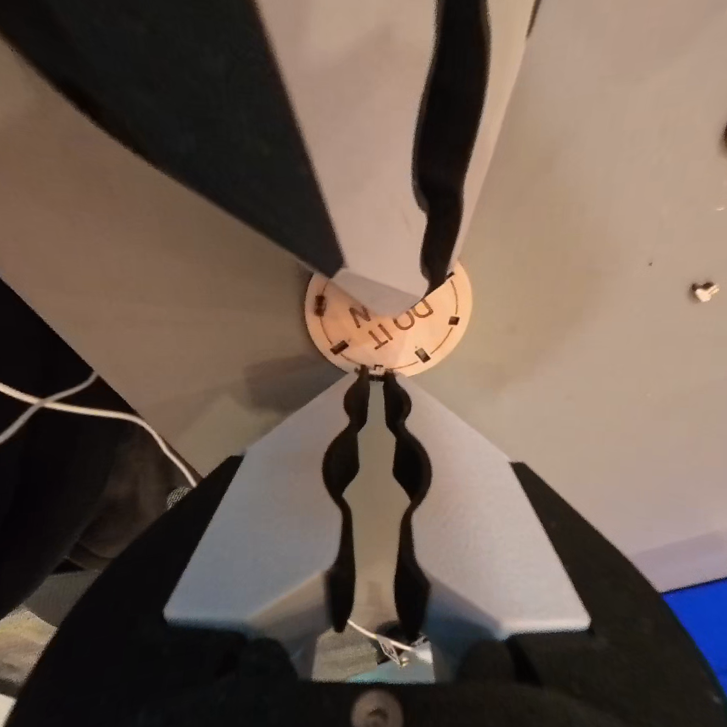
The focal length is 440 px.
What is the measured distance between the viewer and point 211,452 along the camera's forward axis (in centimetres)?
18.2

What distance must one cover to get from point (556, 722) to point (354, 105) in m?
0.074

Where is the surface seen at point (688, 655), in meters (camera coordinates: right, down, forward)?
(0.044, 0.040, 0.054)

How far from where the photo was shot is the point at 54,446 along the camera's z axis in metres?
0.172

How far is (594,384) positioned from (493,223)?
0.079 metres

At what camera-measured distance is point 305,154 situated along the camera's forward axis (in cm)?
5.2

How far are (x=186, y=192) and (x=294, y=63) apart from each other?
92 mm

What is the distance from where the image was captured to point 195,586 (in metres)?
0.066

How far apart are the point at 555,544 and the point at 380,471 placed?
0.125 m

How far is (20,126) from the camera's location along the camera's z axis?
0.117 m

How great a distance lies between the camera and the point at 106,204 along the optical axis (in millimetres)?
127

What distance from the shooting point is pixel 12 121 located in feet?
0.380

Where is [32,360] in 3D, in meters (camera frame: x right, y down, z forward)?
(-0.109, 0.001, 0.152)

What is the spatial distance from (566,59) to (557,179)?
2.6 cm

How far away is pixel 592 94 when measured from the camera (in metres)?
0.115

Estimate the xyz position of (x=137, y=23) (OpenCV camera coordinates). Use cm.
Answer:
(-1.5, -2.2, 3.3)

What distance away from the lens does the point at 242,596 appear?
0.064m
